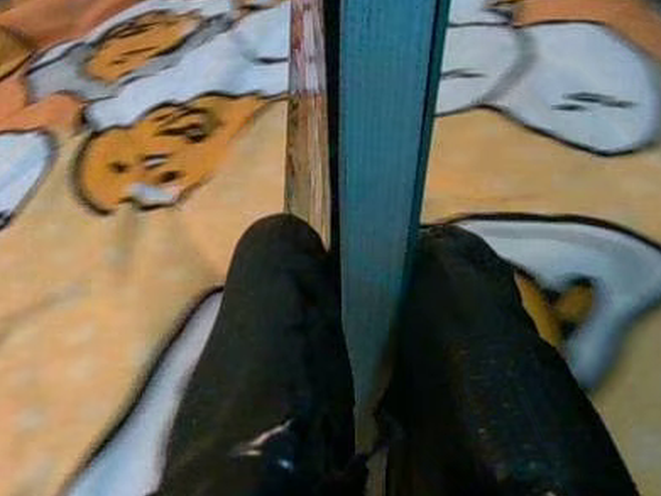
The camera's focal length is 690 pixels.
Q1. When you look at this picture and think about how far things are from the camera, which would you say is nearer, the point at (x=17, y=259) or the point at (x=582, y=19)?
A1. the point at (x=17, y=259)

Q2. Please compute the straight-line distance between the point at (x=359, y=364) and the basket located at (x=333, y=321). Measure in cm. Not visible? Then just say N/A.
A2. N/A

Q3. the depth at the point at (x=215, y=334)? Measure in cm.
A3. 7.3 centimeters

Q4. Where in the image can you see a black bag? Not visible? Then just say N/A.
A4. N/A

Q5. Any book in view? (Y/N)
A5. Y

